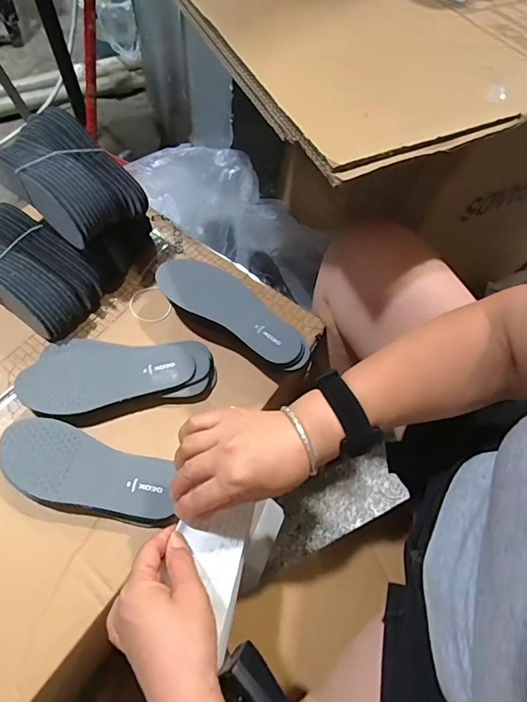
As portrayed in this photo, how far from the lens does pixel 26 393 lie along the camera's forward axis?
1.463ft

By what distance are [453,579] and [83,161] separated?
544 mm

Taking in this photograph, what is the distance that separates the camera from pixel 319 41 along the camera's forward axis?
529 millimetres

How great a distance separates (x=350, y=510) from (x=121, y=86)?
1.397 metres

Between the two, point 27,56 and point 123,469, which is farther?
point 27,56

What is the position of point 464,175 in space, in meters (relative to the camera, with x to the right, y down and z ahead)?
(0.296, -0.266, 0.624)

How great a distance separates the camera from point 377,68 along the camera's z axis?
0.533 meters

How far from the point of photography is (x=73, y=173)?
0.446 m

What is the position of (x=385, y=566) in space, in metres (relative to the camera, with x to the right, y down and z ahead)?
(0.130, 0.229, 0.493)

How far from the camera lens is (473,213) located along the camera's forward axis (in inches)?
24.78

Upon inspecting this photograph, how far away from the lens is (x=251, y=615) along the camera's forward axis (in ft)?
1.493

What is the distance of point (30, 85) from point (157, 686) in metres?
1.568

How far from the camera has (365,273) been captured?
1.546 feet

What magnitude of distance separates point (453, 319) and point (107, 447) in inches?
13.76

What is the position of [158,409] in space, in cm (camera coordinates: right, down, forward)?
(-12.2, 6.3, 47.9)

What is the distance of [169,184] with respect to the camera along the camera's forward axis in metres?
0.847

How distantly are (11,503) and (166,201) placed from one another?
2.053 ft

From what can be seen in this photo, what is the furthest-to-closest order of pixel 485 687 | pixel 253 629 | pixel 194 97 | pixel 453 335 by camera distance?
pixel 194 97 > pixel 253 629 > pixel 453 335 > pixel 485 687

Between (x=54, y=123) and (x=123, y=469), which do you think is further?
(x=54, y=123)

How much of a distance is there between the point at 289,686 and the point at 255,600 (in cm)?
7.4

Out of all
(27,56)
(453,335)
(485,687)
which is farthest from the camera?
(27,56)

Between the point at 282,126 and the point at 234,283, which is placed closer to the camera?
the point at 282,126

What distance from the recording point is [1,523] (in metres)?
0.417
